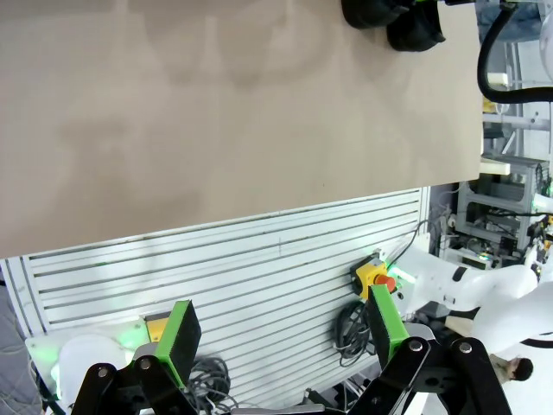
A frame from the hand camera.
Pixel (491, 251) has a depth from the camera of 226.8 cm.
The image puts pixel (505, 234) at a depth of 208.0 cm.
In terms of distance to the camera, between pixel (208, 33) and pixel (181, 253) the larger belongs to pixel (181, 253).
